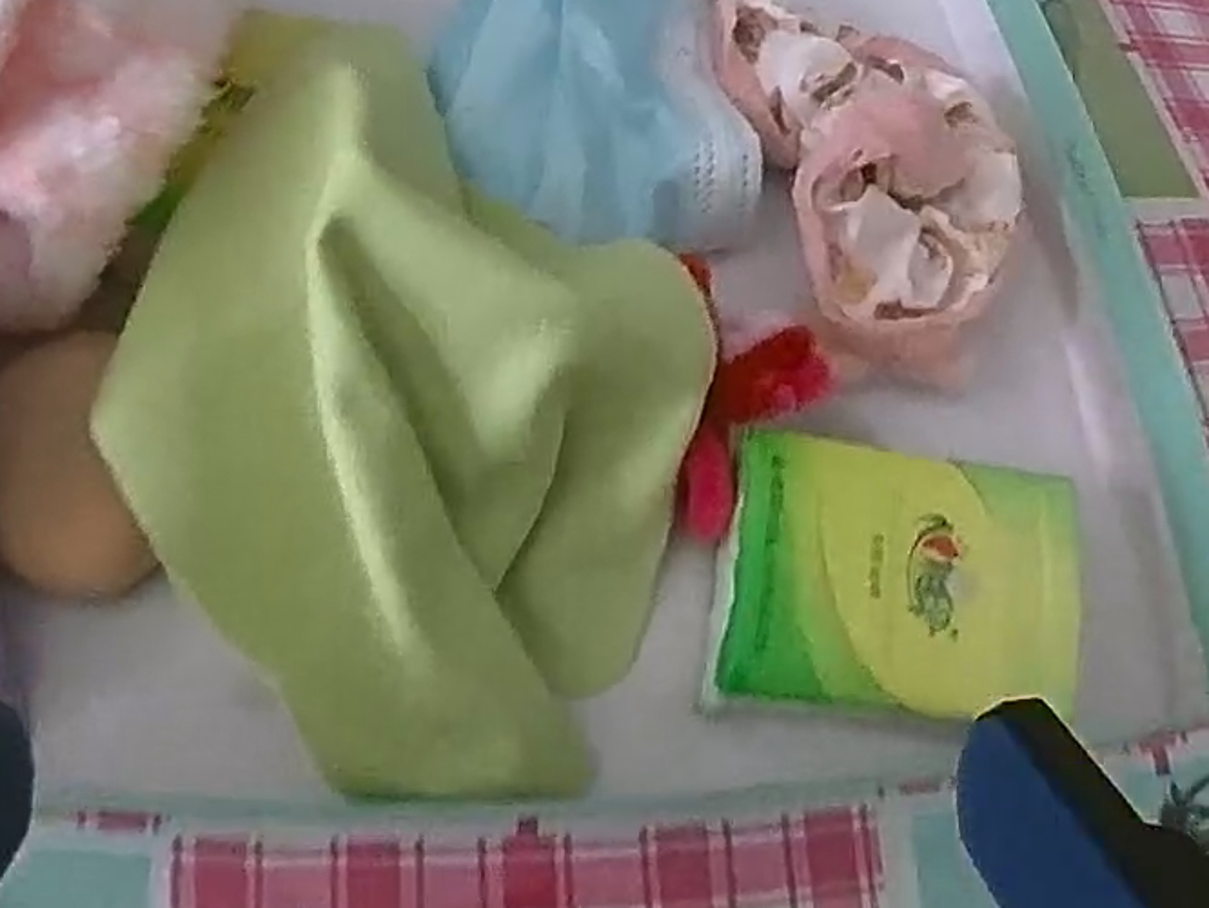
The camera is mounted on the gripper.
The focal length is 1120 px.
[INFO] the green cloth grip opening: 109 millimetres.
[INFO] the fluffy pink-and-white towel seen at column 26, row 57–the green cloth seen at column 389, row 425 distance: 87 millimetres.
